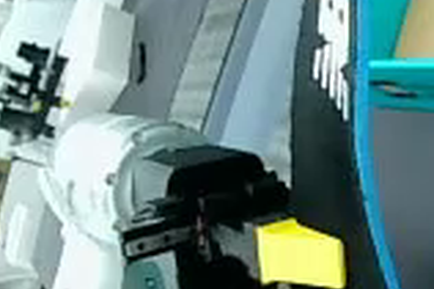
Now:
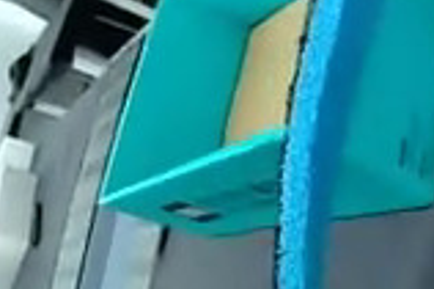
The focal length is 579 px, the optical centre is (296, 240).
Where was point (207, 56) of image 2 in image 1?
out of view
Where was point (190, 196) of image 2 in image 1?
[409, 80]
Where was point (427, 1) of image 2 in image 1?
out of view
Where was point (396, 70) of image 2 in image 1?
out of view
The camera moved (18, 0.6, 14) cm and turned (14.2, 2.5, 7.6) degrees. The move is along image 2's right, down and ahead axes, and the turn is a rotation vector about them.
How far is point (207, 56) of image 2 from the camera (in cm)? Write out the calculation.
Match in image 1: out of view, so can't triangulate
Depth ~ 70.7 cm
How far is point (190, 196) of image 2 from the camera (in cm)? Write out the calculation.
Match in image 1: (409, 80)
Lens distortion: too large to triangulate
Depth ~ 52.0 cm
